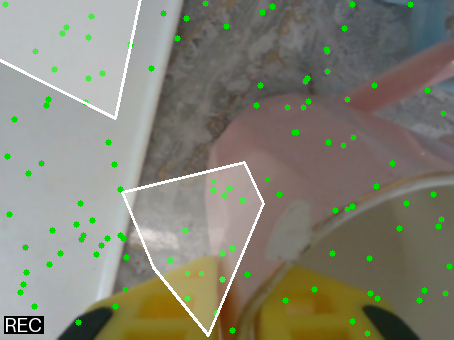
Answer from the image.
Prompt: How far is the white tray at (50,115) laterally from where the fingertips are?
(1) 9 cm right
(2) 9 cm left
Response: (2) 9 cm left

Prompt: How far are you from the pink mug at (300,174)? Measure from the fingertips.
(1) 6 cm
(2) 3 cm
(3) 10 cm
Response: (2) 3 cm

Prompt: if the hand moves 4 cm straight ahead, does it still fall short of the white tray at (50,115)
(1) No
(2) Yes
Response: (2) Yes

